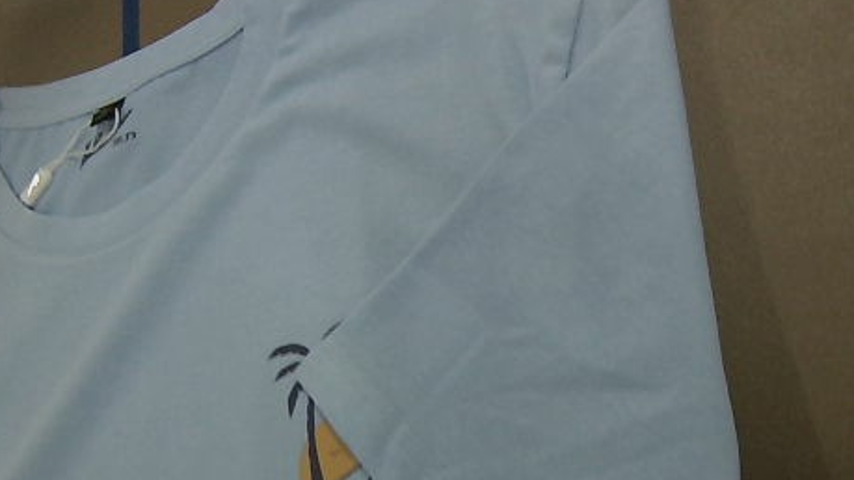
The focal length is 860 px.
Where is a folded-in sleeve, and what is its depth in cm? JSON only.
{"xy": [525, 386], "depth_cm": 28.5}
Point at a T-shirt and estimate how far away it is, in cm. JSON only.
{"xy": [298, 436], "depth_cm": 31.4}
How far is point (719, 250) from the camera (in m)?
0.276
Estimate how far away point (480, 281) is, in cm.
30.3
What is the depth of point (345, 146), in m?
0.345
